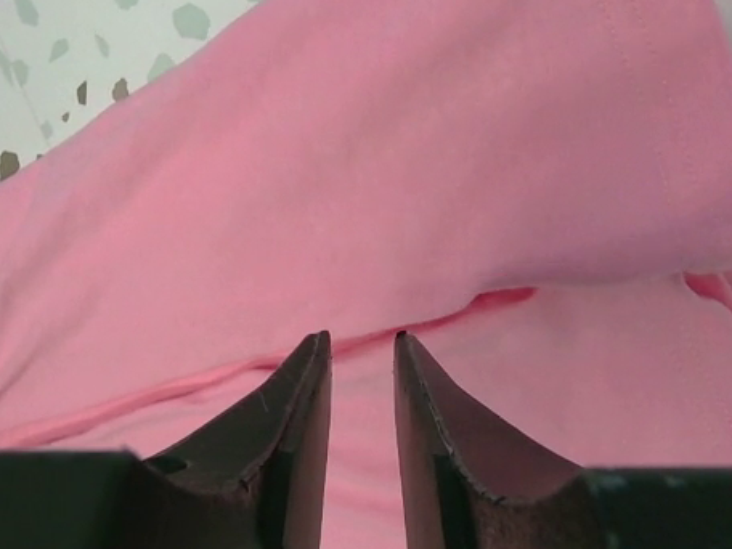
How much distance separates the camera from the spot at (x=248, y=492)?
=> 6.2 cm
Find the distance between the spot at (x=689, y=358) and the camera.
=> 18.6 cm
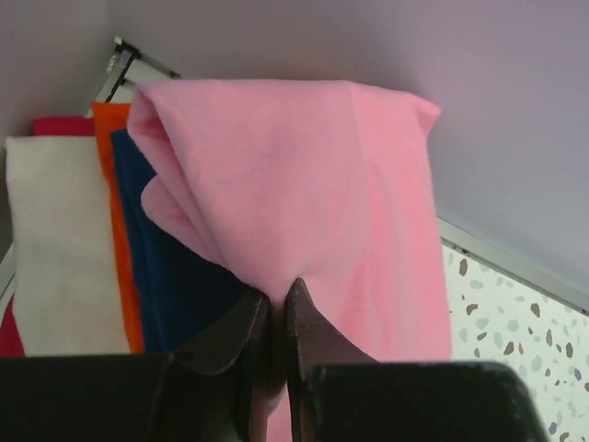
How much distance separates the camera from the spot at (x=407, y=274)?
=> 23.7 cm
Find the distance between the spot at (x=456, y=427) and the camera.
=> 3.0 cm
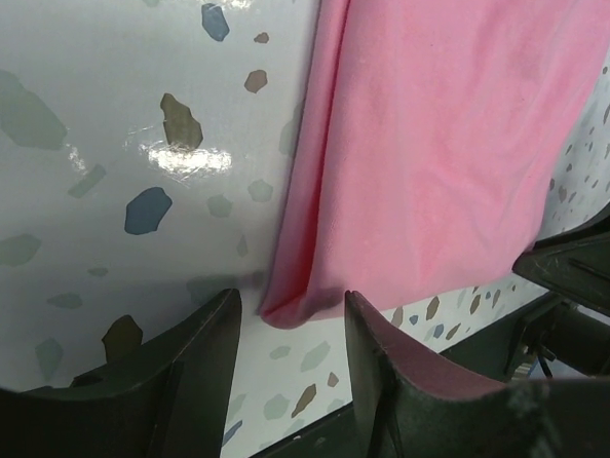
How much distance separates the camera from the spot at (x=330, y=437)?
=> 23.9 cm
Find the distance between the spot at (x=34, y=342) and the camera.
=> 11.1 cm
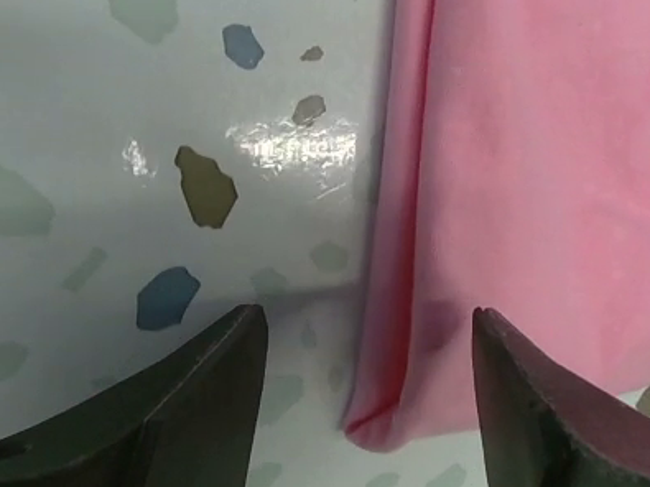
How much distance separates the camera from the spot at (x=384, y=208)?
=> 15.8 cm
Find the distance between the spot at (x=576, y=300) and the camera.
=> 18.1 cm
